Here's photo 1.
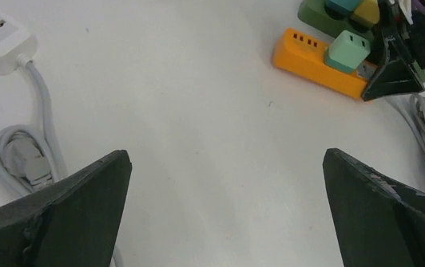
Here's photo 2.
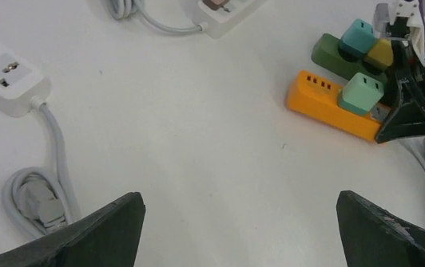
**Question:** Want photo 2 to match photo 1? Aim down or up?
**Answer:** down

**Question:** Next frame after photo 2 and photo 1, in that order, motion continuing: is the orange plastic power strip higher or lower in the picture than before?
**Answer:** higher

